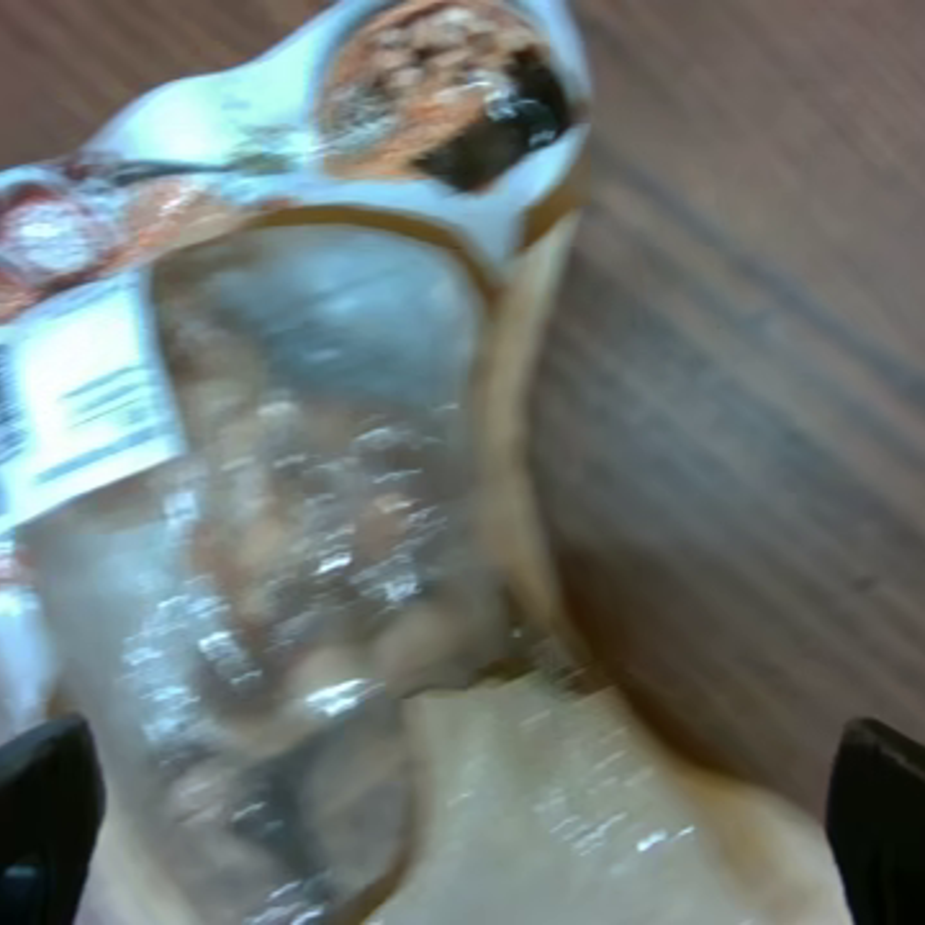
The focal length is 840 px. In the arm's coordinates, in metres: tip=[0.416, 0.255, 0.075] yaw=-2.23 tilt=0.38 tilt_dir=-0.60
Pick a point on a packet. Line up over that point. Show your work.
Packet: at (186, 335)
Spot straight below the gripper: (467, 644)
Error right in the picture ≈ -0.047 m
Error up in the picture ≈ 0.053 m
Picture right, in the arm's axes = (cos(yaw), sin(yaw)) = (cos(-2.23), sin(-2.23)) = (-0.612, -0.790)
Picture up, in the arm's axes = (-sin(yaw), cos(yaw)) = (0.790, -0.612)
Move = error right × picture right + error up × picture up = -0.047 × (-0.612, -0.790) + 0.053 × (0.790, -0.612) = (0.071, 0.005) m
New position = tip + move = (0.416, 0.255) + (0.071, 0.005) = (0.487, 0.260) m
Distance to move = √(0.071² + 0.005²) = 0.071 m
Lined up already (within 0.02 m)? 0.071 ≥ 0.02, so no
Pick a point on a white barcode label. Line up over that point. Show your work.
White barcode label: at (60, 373)
Spot straight below the gripper: (467, 644)
Error right in the picture ≈ -0.071 m
Error up in the picture ≈ 0.047 m
Picture right, in the arm's axes = (cos(yaw), sin(yaw)) = (cos(-2.23), sin(-2.23)) = (-0.612, -0.790)
Picture up, in the arm's axes = (-sin(yaw), cos(yaw)) = (0.790, -0.612)
Move = error right × picture right + error up × picture up = -0.071 × (-0.612, -0.790) + 0.047 × (0.790, -0.612) = (0.081, 0.027) m
New position = tip + move = (0.416, 0.255) + (0.081, 0.027) = (0.497, 0.282) m
Distance to move = √(0.081² + 0.027²) = 0.085 m
Lined up already (within 0.02 m)? 0.085 ≥ 0.02, so no
